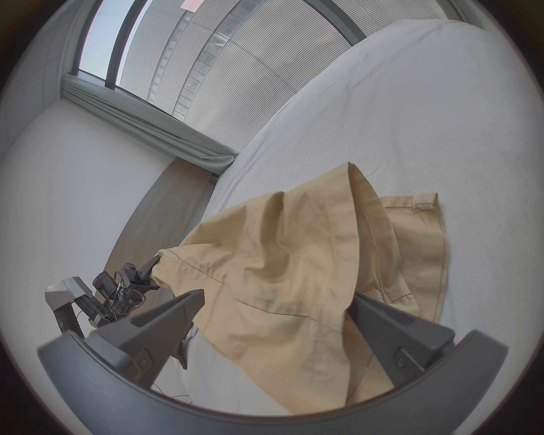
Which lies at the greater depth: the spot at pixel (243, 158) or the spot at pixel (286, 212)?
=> spot at pixel (243, 158)
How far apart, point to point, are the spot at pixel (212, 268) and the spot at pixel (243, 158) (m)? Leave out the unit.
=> 0.82
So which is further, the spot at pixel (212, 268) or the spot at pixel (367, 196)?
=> spot at pixel (212, 268)
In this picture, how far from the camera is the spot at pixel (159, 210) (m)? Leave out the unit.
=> 0.93
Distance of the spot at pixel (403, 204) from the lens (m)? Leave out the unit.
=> 0.11
